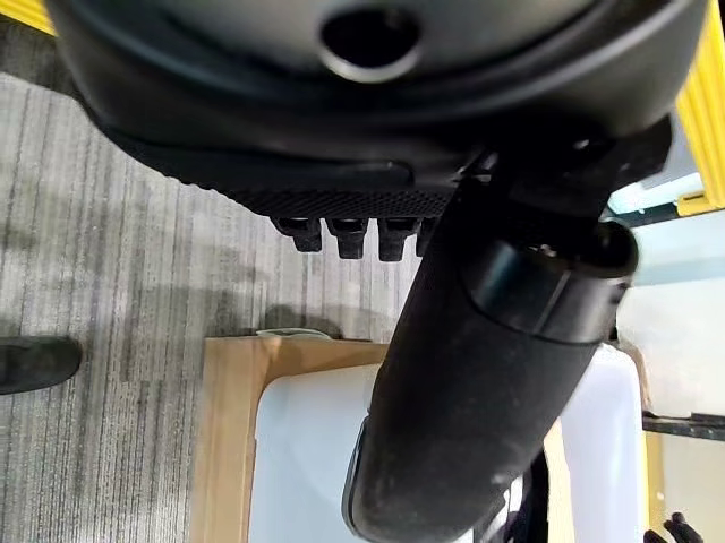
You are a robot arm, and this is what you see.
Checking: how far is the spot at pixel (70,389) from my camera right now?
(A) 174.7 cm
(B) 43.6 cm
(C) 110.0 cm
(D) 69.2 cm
(B) 43.6 cm
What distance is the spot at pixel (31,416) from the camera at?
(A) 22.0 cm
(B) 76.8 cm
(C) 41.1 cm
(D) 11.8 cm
(C) 41.1 cm
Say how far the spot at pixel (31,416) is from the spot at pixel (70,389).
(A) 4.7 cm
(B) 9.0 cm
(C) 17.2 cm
(A) 4.7 cm
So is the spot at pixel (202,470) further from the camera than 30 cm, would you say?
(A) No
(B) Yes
(B) Yes
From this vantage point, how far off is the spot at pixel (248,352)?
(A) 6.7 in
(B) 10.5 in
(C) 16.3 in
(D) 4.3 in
(C) 16.3 in
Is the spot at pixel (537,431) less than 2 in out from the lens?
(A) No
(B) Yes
(A) No
